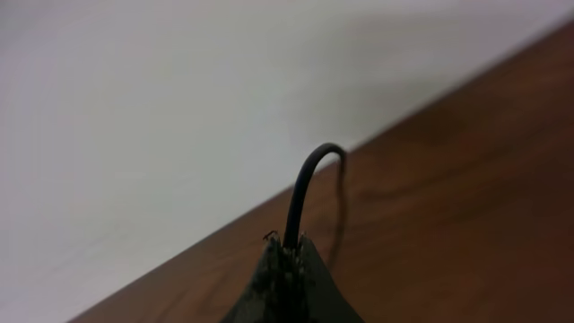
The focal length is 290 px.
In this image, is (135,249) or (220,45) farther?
(135,249)

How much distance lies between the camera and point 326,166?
437 mm

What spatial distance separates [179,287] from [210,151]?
10.78 inches

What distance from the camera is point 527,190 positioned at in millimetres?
305

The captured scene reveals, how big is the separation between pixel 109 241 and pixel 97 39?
298mm

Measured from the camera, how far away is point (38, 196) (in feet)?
1.01

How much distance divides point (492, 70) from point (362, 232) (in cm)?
27.0

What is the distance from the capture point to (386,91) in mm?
360

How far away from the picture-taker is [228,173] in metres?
0.38

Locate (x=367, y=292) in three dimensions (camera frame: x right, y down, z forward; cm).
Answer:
(9.7, 15.5, 34.0)

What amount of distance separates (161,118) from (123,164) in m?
0.07

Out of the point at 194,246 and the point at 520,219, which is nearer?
the point at 520,219

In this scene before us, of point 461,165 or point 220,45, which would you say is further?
point 461,165

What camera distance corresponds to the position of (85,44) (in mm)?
220

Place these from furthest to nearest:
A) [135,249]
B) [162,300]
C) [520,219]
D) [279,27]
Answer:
[162,300] > [135,249] > [520,219] > [279,27]

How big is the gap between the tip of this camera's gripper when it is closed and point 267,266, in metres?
0.02

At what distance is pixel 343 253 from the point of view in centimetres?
37.2

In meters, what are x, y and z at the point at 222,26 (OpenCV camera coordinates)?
(-0.052, -0.112, 0.243)

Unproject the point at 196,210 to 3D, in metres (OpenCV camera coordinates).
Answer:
(-0.126, 0.072, 0.418)

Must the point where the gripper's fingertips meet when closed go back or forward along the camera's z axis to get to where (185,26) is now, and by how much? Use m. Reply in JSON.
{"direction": "forward", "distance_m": 0.139}

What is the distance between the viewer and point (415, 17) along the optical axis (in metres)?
0.29

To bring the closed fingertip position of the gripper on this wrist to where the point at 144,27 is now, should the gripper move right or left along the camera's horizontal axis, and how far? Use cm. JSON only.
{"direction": "left", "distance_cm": 10.8}

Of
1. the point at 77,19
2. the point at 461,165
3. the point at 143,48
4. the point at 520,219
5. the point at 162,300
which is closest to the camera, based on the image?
the point at 77,19

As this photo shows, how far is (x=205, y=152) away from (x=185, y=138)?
32mm

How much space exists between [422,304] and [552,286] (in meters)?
0.11

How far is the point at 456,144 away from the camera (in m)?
0.36

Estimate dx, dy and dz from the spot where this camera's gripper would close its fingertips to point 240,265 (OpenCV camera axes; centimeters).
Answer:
(-6.5, 12.4, 34.3)
